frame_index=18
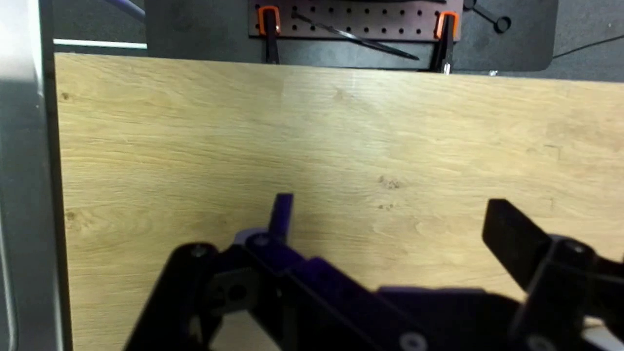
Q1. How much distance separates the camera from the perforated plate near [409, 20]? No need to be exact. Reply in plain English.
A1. Looks like 532 millimeters.

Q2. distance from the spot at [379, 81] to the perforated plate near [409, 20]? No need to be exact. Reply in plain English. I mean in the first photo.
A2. 213 millimeters

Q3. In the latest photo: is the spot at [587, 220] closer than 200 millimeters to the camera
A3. no

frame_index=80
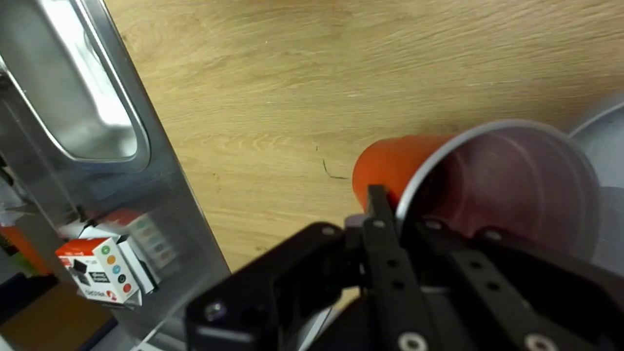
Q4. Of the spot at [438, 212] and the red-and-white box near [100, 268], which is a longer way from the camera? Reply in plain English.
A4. That would be the red-and-white box near [100, 268].

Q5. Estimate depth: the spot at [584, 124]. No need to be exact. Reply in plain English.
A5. About 299 millimeters from the camera.

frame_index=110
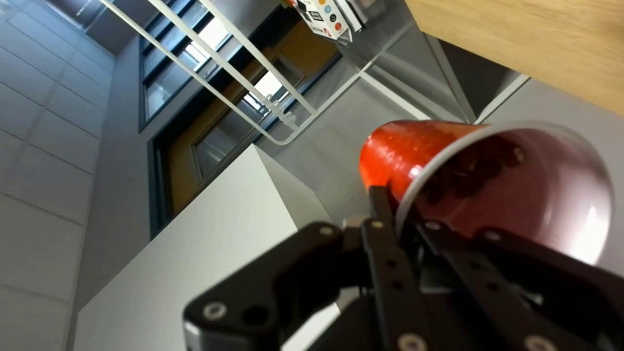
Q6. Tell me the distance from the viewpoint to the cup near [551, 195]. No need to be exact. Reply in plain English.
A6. Approximately 169 millimeters.

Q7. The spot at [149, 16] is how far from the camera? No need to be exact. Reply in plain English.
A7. Depth: 2986 millimeters.

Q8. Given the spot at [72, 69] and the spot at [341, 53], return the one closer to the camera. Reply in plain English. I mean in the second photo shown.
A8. The spot at [341, 53] is nearer.

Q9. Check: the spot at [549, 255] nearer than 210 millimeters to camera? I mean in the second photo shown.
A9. yes

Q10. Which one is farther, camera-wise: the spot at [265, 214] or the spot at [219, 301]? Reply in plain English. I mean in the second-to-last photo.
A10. I think the spot at [265, 214].

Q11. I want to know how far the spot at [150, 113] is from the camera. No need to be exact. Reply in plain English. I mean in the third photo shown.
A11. The depth is 2058 millimeters.

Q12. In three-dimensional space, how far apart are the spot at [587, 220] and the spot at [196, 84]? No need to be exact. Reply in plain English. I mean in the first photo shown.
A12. About 471 millimeters, straight-line.

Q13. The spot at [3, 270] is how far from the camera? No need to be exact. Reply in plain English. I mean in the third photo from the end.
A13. Close to 387 millimeters.

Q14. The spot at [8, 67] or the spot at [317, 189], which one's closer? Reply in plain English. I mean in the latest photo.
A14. That would be the spot at [317, 189].

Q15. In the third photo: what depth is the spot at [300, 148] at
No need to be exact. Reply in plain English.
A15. 1225 millimeters from the camera.

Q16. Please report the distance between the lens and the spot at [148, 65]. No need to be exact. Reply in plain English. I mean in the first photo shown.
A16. I'd estimate 360 millimeters.

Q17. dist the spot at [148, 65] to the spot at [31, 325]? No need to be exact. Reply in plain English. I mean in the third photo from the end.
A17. ~320 millimeters

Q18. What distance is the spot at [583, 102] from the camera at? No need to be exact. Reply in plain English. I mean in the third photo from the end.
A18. The depth is 401 millimeters.

